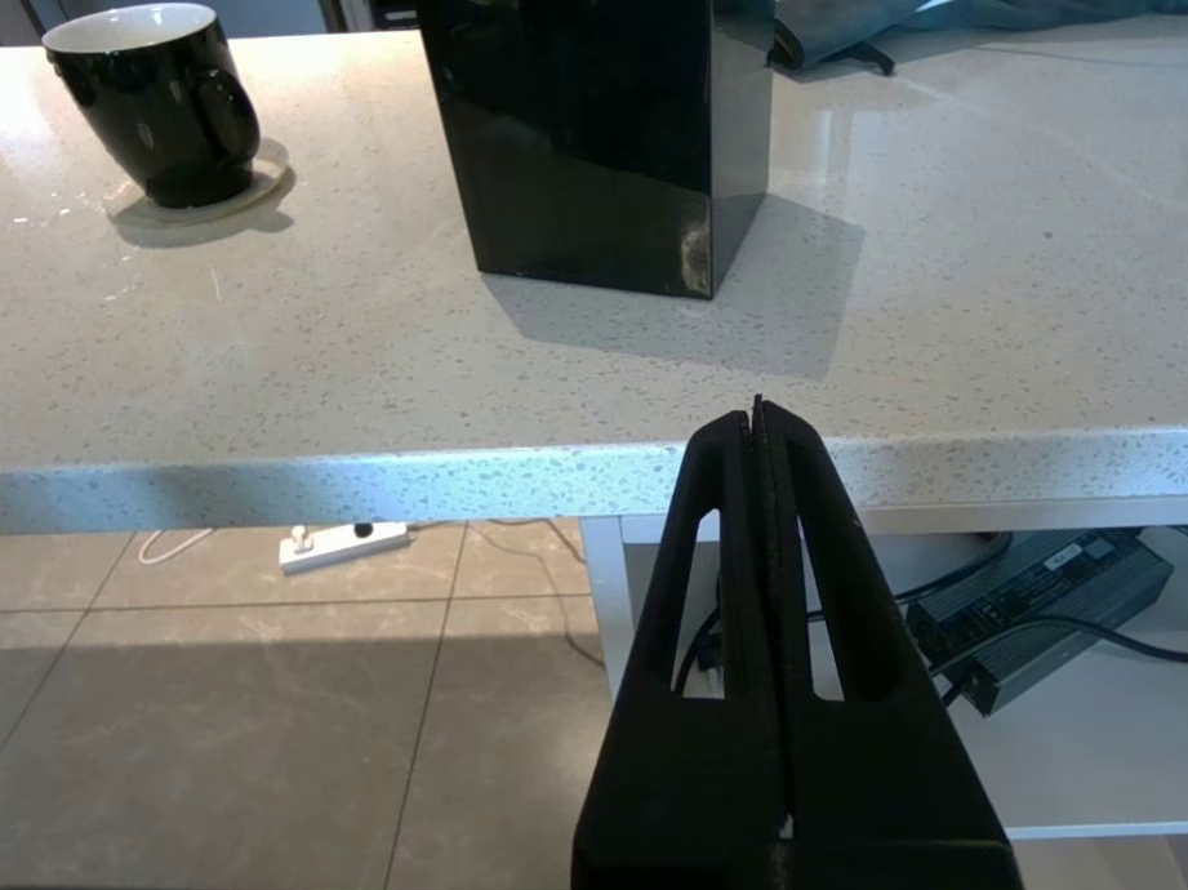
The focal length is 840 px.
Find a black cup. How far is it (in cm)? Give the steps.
Location: (165, 103)
Endpoints: (94, 133), (236, 74)
Apparent size = sqrt((236 - 94)^2 + (133 - 74)^2) = 154 px
Real size ≈ 8.3 cm
Distance = focal length * real size / apparent size = 840 * 8.3 / 154 = 45.3 cm
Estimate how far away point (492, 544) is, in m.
1.35
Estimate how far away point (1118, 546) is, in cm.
68.8
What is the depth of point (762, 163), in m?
0.43
